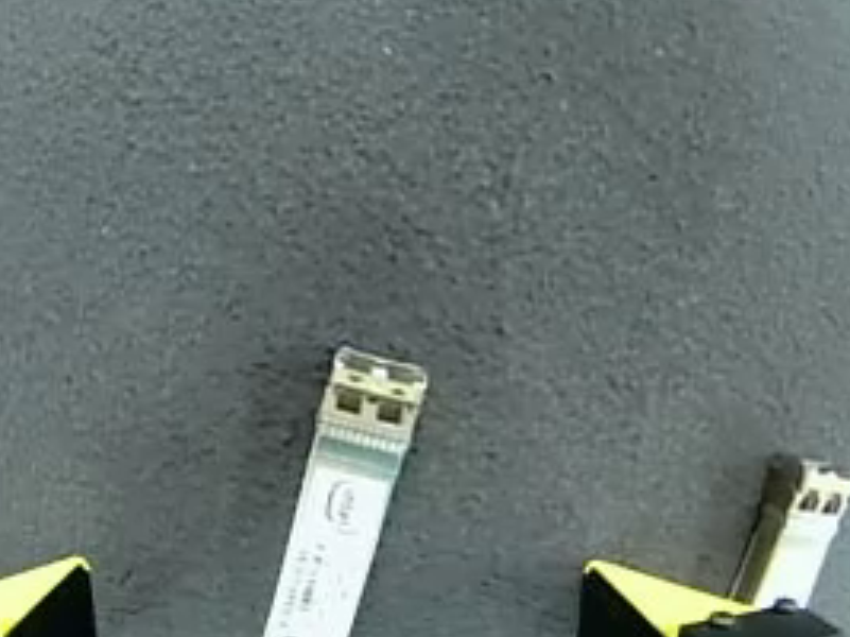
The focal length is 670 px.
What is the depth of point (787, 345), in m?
0.103
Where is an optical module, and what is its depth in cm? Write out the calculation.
Location: (342, 558)
Edges: (297, 505), (380, 528)
Size in pixels = sqrt((380 - 297)**2 + (528 - 505)**2) = 86 px
Physical size ~ 1.4 cm
Depth = focal length * physical size / size in pixels = 670 * 1.4 / 86 = 10.9 cm
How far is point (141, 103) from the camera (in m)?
0.107
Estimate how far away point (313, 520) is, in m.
0.102
